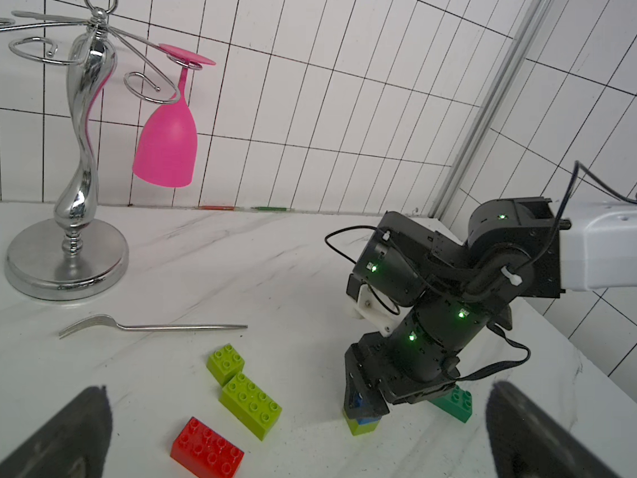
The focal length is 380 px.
**Should a stitched panorama frame go on the right or left edge to reveal more space on the lime brick at (246, 399)'s side of the gripper?**
left

**If the photo is cropped starting at the upper edge, would the metal fork at (100, 319) be removed before the lime brick at (246, 399)?**
yes

**If the camera image is displayed rotated a half-turn, which side, right or left, would the metal fork at (100, 319) be on relative to the lime brick at (246, 399)?**
right

**If you crop this photo a little at a time from the bottom edge, which of the lime brick at (246, 399) or the metal fork at (100, 319) gets cut off first?**
the lime brick

